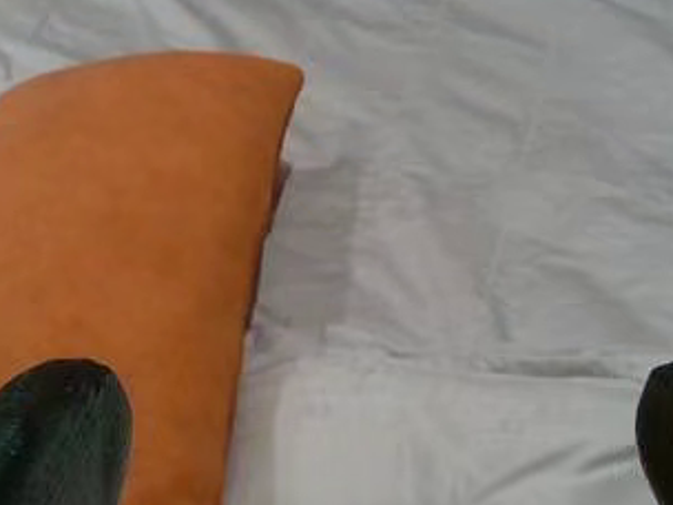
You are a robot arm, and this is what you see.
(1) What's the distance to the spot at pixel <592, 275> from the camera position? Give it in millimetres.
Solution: 533 millimetres
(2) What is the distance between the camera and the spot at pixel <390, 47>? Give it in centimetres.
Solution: 81.7 centimetres
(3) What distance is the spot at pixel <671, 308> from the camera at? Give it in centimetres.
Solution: 50.2 centimetres
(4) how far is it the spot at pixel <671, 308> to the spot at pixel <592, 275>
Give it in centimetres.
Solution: 5.1 centimetres
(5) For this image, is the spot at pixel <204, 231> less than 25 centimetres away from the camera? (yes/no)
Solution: No
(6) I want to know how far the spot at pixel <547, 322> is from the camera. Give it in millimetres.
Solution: 497 millimetres
